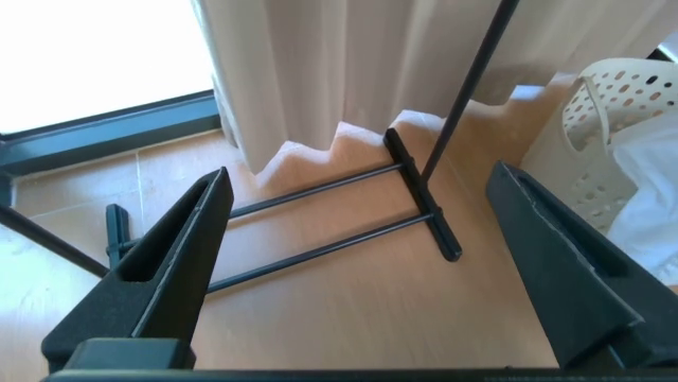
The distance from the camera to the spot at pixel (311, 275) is 82.2 cm.
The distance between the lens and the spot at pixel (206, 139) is 100.2 cm.
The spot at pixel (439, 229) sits 86.4 cm from the camera.
